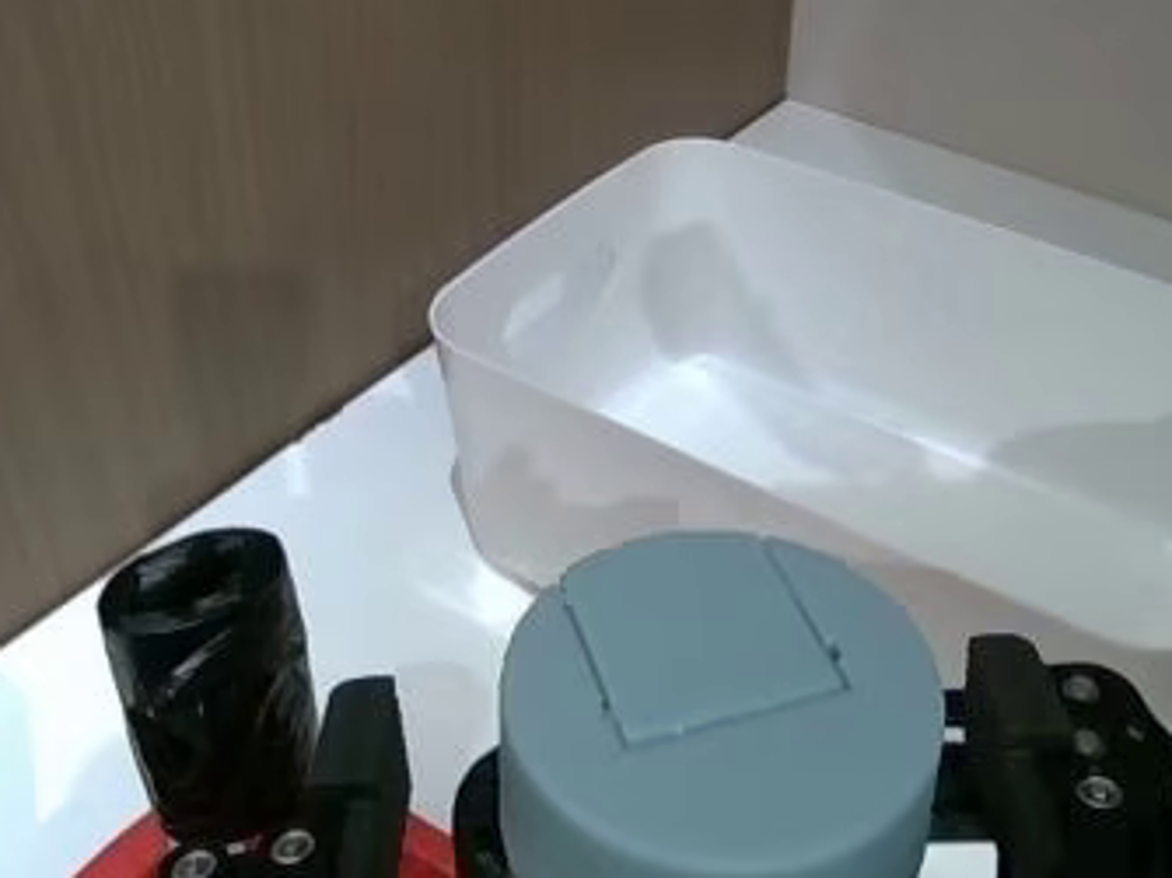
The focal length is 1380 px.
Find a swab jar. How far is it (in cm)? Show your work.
Location: (718, 743)
Edges: (501, 785), (940, 745)
Span in pixels = sqrt((940 - 501)**2 + (785 - 745)**2) = 441 px
Actual span ~ 5.1 cm
Depth = focal length * actual span / span in pixels = 1380 * 5.1 / 441 = 16.0 cm
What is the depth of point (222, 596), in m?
0.34
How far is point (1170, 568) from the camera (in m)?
0.57
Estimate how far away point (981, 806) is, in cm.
16.4
